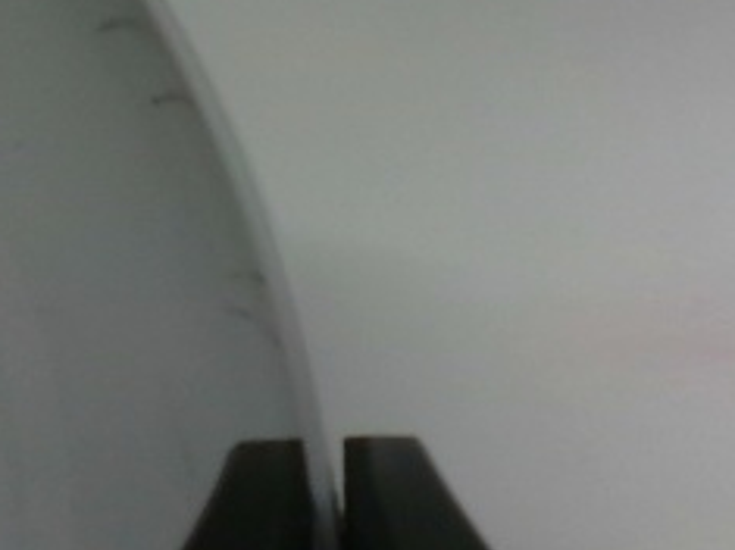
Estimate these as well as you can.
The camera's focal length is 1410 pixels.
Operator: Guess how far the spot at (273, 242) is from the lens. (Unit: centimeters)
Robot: 31.5 cm
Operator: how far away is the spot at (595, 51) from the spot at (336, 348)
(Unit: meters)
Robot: 0.085 m
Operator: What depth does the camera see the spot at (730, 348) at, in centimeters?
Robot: 29.1 cm
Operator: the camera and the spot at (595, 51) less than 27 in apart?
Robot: yes
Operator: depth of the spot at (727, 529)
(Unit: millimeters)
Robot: 288 mm
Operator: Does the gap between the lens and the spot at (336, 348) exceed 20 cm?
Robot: yes
